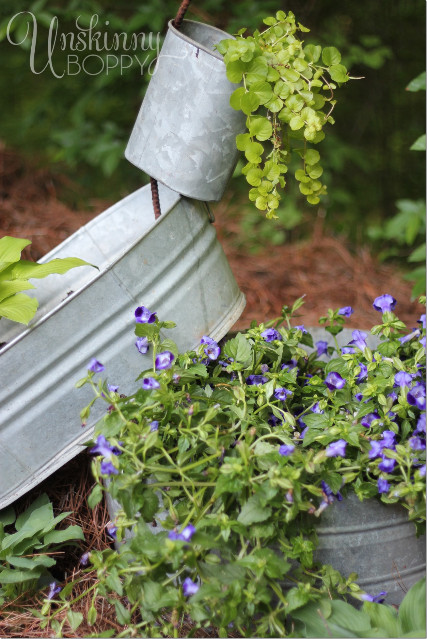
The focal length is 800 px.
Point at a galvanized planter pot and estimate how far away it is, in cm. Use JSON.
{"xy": [189, 116], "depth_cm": 95.6}
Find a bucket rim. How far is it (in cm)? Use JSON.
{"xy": [197, 43], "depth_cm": 93.1}
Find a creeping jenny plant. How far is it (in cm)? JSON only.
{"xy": [282, 105], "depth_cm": 93.0}
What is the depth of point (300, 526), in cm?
83.1
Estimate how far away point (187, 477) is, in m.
0.81
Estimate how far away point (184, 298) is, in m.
0.99
